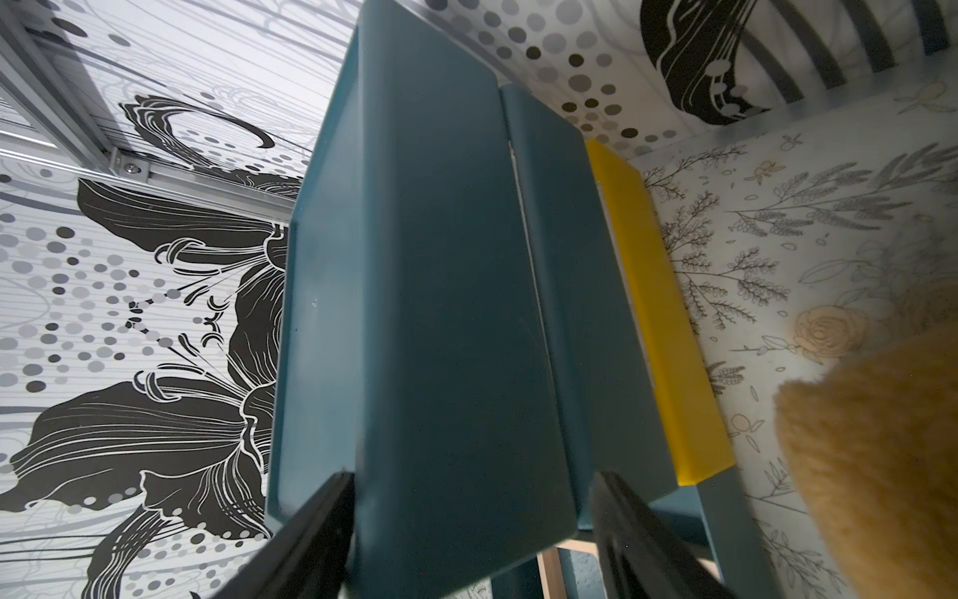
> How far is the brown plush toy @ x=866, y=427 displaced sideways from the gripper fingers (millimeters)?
Estimate: 104 millimeters to the right.
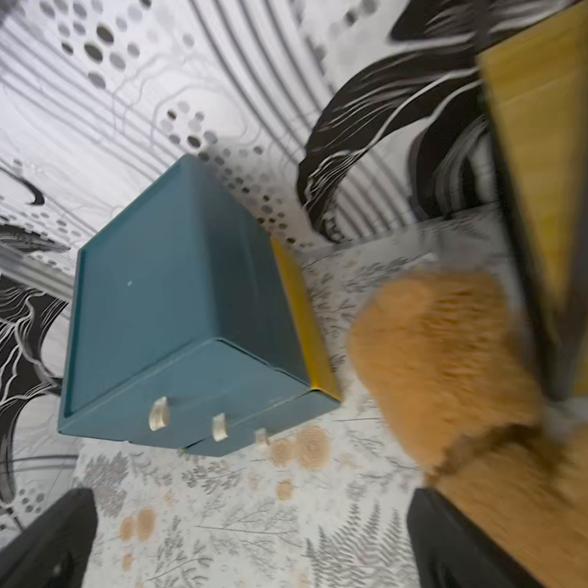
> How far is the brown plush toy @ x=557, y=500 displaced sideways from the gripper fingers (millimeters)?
Estimate: 169 millimeters to the right.
